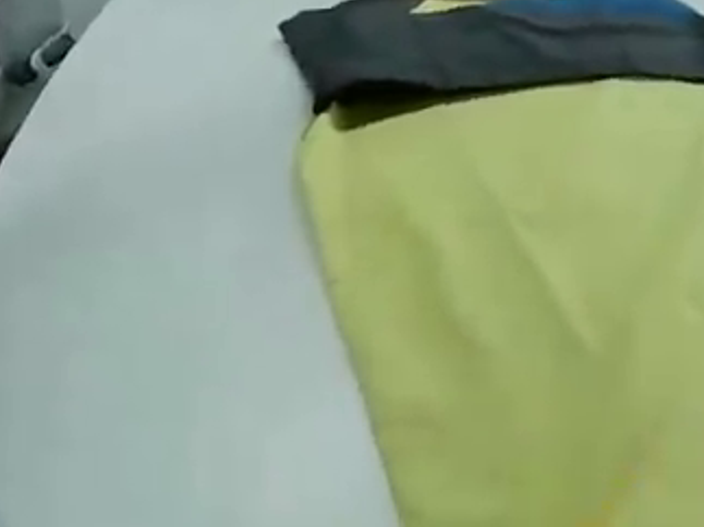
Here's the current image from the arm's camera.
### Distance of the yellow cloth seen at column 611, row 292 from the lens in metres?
Approx. 0.145 metres.

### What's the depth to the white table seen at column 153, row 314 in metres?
Approx. 0.186 metres.

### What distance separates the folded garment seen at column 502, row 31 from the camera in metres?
Approx. 0.267 metres.

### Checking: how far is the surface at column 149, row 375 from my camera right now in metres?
Approx. 0.169 metres.

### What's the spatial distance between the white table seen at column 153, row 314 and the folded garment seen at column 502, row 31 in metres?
Approx. 0.261 metres.

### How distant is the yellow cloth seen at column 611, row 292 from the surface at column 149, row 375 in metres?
Approx. 0.178 metres.

